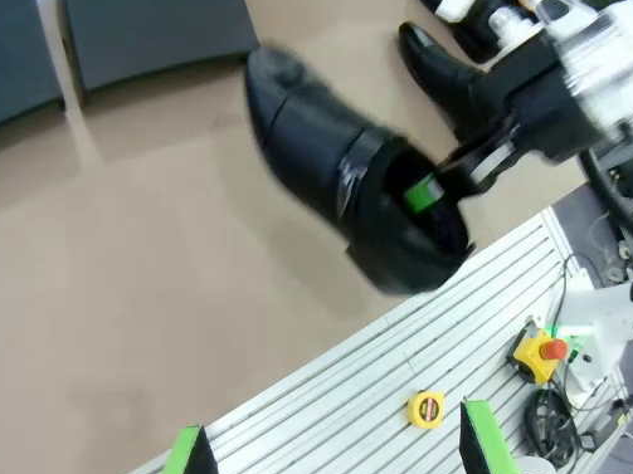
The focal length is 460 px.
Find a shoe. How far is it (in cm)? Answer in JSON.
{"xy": [347, 167], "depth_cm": 35.2}
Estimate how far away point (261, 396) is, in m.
0.622
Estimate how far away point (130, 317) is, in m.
0.441
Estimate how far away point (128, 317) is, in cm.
44.0
